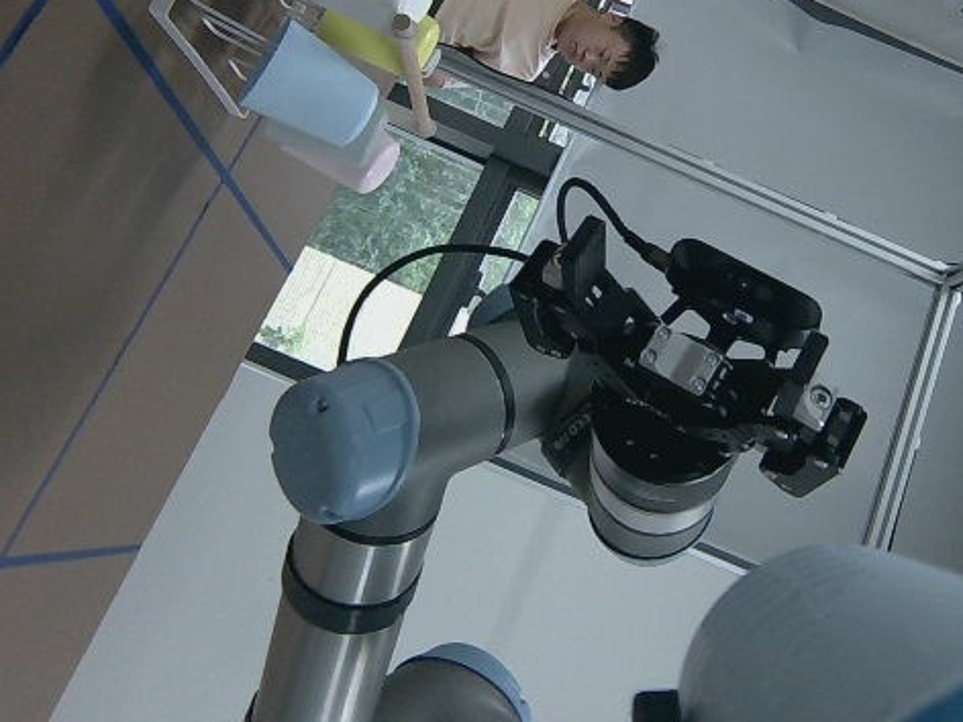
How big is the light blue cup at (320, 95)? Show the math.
True size ≈ 8.1 cm
Edge pixels: (266, 62), (365, 123)
Size in pixels = √((365 - 266)² + (123 - 62)²) = 116 px
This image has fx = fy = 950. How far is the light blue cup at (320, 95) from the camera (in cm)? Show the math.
Depth = focal length · true size / size in pixels = 950 · 8.1 / 116 = 66.3 cm
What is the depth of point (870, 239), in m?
1.458
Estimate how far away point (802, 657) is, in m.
0.137
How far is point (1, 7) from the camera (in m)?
0.527
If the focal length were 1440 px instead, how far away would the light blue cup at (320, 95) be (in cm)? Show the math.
Depth = focal length · true size / size in pixels = 1440 · 8.1 / 116 = 100.6 cm
